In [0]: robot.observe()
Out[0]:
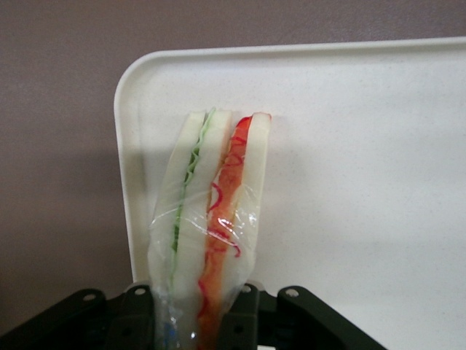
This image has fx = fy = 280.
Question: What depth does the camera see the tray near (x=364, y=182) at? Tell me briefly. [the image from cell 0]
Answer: Close to 18.4 cm.

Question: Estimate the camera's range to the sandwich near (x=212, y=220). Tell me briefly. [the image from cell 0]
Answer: Roughly 11.7 cm from the viewpoint.

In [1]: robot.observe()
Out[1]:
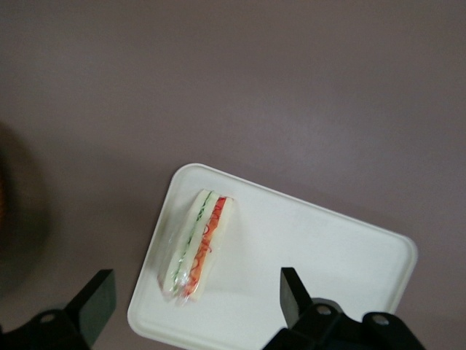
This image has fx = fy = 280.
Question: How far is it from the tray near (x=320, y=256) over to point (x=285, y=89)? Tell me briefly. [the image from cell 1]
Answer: About 24.8 cm.

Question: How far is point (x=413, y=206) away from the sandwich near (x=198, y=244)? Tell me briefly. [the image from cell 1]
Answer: ~32.4 cm

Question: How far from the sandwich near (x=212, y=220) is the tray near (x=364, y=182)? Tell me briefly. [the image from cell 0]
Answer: Best guess: 11.7 cm.

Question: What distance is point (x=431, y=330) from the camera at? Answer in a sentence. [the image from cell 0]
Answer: It's 20.0 cm away.

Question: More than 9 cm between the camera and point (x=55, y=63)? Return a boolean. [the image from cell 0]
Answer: true

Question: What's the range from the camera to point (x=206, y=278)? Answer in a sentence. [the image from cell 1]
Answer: The camera is 40.6 cm from point (x=206, y=278).

